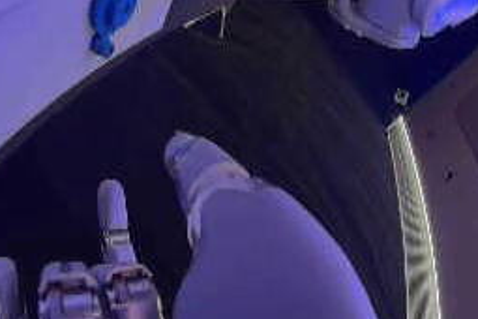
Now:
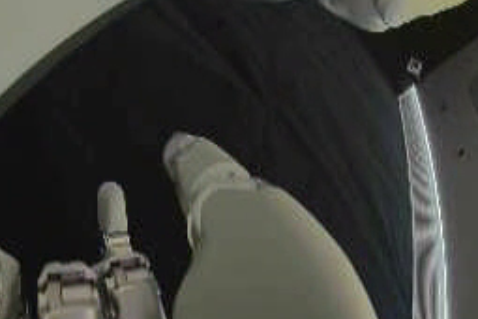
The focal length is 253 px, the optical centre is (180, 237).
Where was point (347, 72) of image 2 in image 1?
[334, 108]
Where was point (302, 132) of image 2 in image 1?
[288, 172]
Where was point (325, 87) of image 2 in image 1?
[311, 125]
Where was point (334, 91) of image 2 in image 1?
[321, 128]
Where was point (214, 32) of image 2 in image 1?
[201, 79]
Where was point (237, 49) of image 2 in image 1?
[223, 94]
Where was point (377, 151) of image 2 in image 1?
[366, 184]
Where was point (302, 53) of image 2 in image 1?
[289, 94]
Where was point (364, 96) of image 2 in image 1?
[351, 131]
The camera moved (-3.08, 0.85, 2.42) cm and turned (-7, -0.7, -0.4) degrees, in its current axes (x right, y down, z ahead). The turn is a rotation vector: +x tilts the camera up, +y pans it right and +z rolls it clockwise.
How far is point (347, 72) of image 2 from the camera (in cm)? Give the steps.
Same point in image 1: (334, 108)
Lens distortion: too large to triangulate
Depth ≈ 128.0 cm
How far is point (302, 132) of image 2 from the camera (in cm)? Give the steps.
Same point in image 1: (288, 172)
Lens distortion: too large to triangulate
Depth ≈ 93.9 cm
